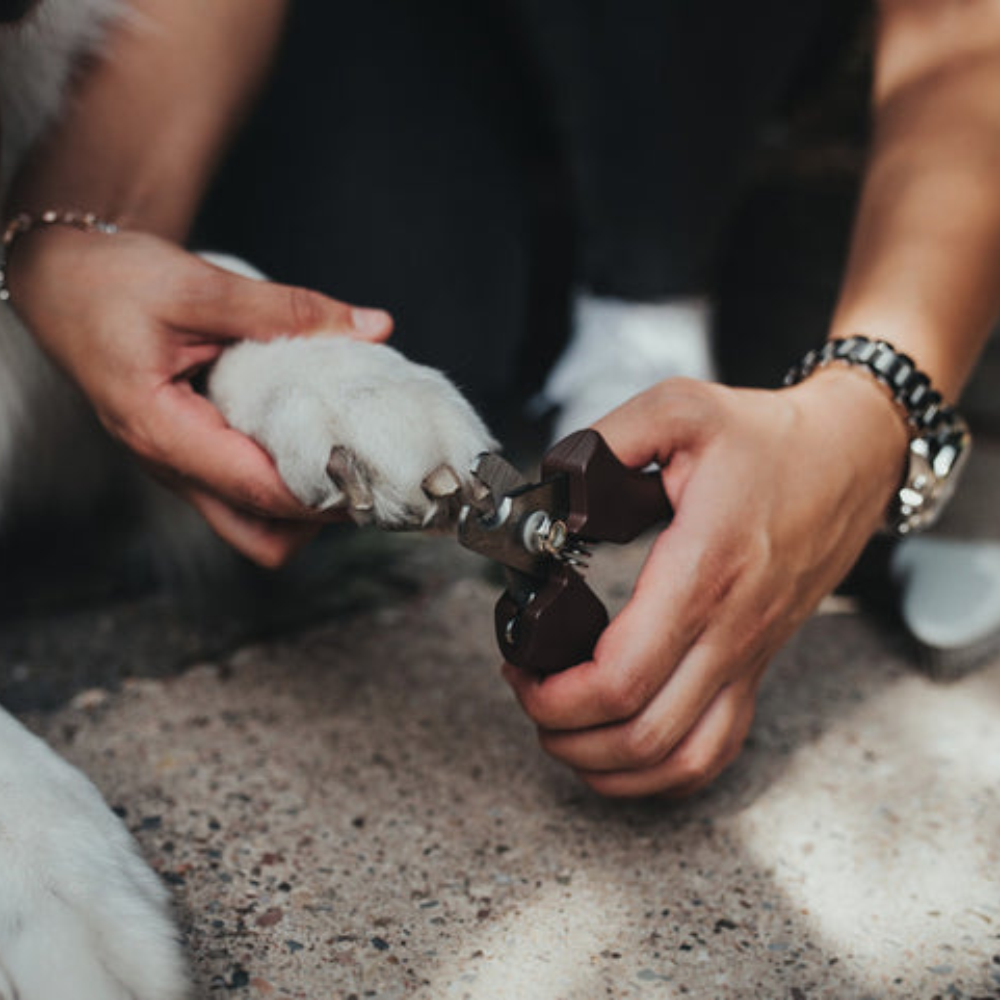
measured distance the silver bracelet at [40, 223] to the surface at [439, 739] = 22.1 cm
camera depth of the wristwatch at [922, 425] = 53.1 cm
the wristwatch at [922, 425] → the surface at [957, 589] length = 11.7 cm
